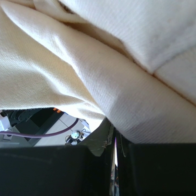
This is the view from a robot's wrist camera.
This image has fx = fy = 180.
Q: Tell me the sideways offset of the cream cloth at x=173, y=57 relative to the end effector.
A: Right by 0.030 m.
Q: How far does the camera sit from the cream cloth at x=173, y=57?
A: 0.089 m.
